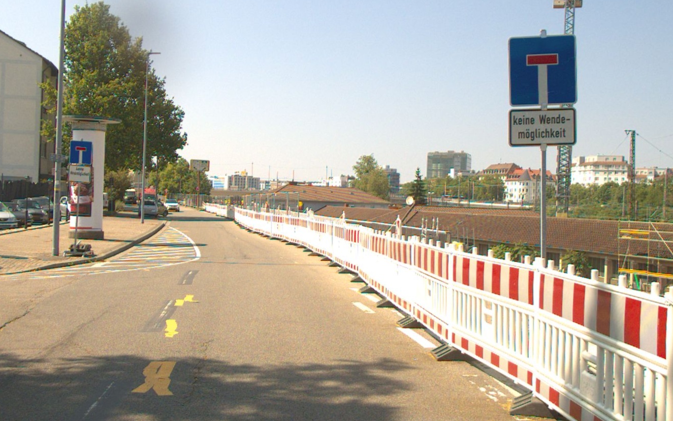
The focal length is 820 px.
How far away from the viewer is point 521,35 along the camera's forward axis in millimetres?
7491

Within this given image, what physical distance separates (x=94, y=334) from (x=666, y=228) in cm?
5180

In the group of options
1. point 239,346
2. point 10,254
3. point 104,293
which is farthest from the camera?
point 10,254

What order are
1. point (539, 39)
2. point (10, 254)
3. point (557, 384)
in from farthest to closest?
point (10, 254)
point (539, 39)
point (557, 384)

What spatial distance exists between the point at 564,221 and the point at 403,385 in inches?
2401

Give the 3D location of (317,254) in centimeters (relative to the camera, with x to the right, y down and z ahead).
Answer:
(-59, 130, 2553)

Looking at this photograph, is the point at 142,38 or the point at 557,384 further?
the point at 142,38

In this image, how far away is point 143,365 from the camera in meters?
7.57

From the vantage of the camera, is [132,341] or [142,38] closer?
[132,341]

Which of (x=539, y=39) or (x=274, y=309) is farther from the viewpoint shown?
(x=274, y=309)

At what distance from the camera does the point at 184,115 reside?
73641 millimetres

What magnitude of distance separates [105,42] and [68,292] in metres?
56.7

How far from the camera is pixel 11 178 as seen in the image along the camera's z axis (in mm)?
66904

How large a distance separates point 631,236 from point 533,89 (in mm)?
47373

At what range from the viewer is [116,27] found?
70.8 metres

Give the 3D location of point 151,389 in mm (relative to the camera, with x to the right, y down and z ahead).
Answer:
(-1546, 1419, 6773)

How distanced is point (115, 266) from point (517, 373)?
48.4 feet

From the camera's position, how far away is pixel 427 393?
6905mm

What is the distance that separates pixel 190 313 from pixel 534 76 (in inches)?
230

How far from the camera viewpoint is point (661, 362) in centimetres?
456

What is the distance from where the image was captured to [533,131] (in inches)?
296

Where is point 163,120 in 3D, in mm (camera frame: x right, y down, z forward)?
(-15121, -7496, 71027)

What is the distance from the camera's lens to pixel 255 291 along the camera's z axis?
14.4 meters
